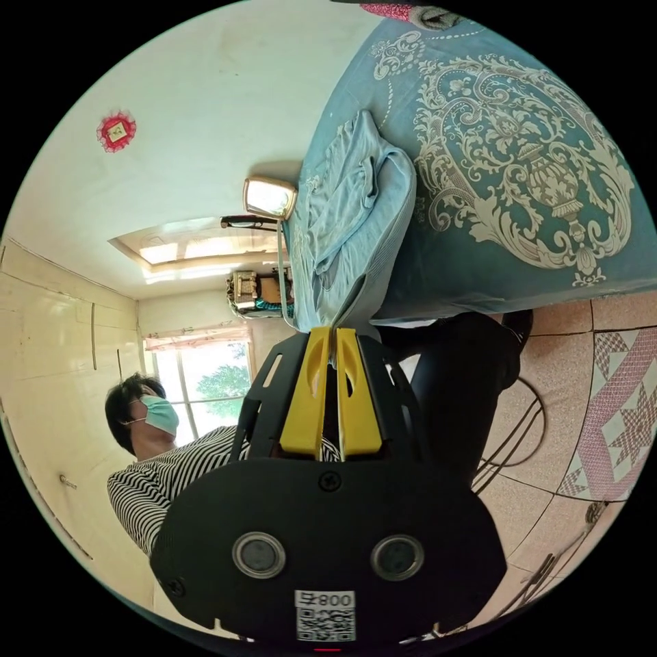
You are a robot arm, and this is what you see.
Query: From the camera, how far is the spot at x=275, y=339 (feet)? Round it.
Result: 14
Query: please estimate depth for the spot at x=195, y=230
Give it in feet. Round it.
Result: 6
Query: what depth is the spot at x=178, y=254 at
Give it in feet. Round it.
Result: 7
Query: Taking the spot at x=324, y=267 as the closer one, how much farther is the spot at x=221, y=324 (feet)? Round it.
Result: 10
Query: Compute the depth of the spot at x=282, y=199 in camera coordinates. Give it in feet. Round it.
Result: 5
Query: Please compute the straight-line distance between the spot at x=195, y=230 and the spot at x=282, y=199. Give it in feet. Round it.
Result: 4
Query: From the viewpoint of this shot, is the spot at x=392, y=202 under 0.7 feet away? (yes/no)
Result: No.
